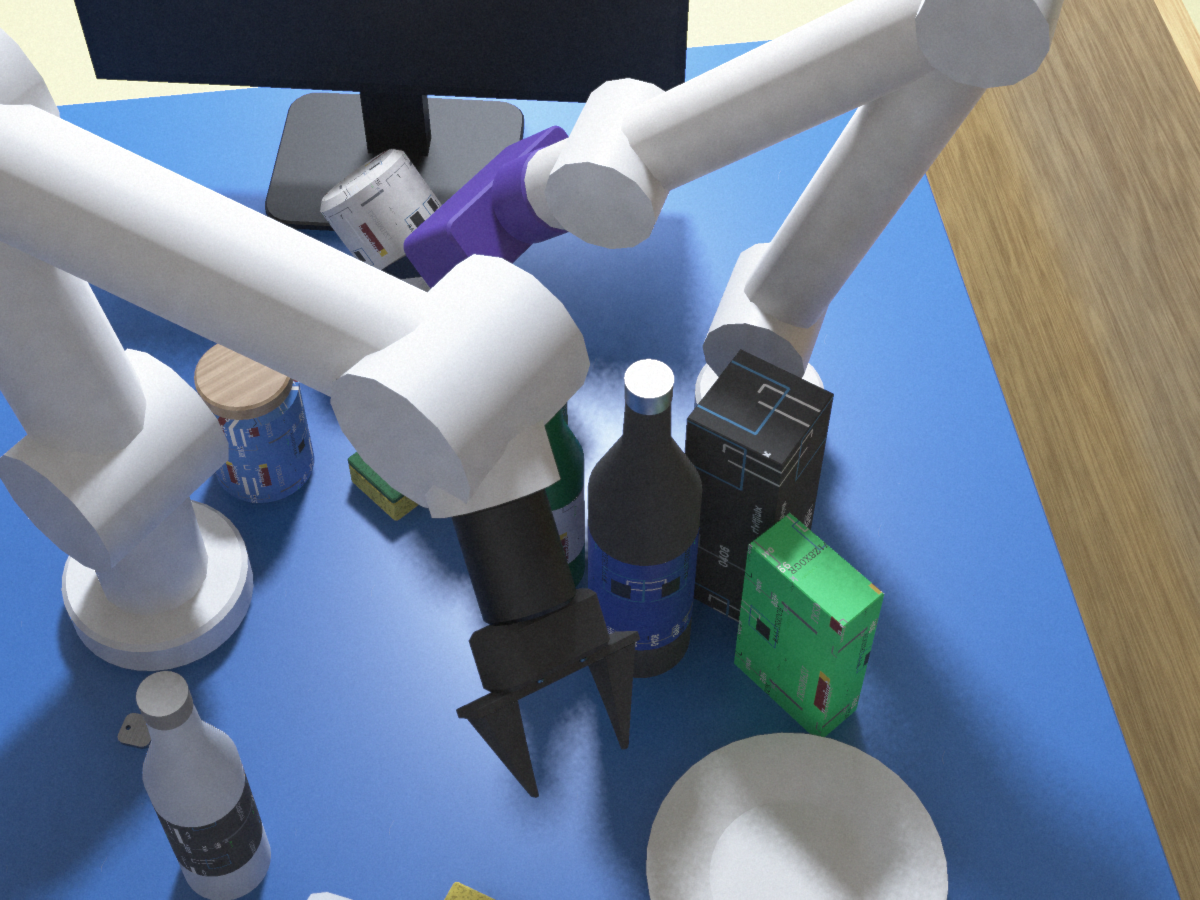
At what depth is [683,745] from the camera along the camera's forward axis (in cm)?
128.5

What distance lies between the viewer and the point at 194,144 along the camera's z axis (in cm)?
165.2

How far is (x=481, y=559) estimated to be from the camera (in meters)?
1.043

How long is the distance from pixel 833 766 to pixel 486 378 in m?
0.430

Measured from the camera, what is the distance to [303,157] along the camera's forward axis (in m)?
1.628

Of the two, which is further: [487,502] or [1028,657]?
[1028,657]

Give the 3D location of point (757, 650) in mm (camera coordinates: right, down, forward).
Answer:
(112, 143, 1281)

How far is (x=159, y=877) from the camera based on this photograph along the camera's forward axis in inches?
48.20

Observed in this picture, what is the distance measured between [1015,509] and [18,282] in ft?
2.510

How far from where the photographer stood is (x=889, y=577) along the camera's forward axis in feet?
4.498

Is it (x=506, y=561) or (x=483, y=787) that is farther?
(x=483, y=787)

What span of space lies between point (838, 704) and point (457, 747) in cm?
27.2

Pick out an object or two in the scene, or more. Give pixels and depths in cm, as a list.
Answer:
- bottle (200, 793): 109.9 cm
- jar (256, 425): 132.9 cm

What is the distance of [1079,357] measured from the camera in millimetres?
1520

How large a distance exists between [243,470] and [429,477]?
0.381 m

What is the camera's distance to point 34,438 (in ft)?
3.837

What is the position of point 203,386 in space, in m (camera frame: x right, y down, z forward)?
(-0.292, -0.047, 1.327)

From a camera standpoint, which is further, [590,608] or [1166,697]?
[1166,697]
